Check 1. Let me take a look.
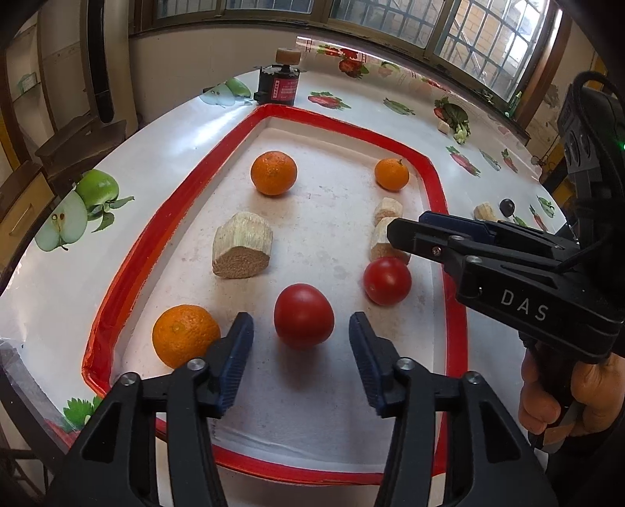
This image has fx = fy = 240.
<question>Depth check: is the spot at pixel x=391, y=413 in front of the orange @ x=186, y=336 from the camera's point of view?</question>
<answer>yes</answer>
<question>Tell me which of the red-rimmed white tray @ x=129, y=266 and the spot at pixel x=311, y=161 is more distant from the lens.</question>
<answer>the spot at pixel x=311, y=161</answer>
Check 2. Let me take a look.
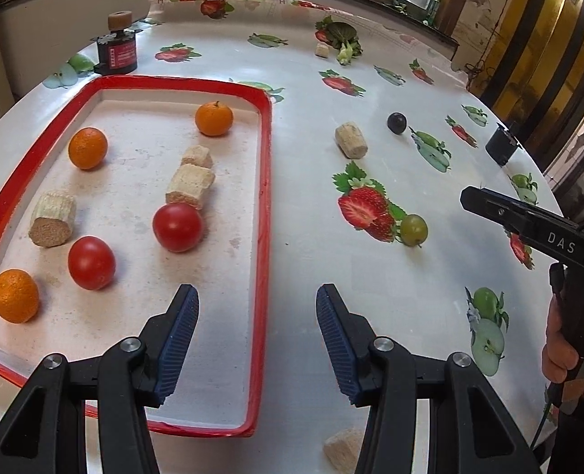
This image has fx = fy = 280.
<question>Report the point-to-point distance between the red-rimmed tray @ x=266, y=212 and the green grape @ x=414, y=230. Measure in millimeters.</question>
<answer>130mm</answer>
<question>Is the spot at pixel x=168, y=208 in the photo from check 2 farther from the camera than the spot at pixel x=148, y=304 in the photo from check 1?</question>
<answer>yes</answer>
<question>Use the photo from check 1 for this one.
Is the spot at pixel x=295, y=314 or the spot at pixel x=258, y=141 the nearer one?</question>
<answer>the spot at pixel x=295, y=314</answer>
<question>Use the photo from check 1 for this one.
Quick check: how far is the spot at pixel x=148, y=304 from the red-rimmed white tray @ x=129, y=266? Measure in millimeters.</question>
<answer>29mm</answer>
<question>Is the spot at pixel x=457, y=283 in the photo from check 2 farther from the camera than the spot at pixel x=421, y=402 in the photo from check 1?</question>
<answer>yes</answer>
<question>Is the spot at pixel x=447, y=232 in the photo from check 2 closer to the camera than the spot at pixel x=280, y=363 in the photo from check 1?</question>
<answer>no</answer>
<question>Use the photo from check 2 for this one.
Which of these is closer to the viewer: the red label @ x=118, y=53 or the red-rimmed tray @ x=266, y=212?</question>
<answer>the red-rimmed tray</answer>
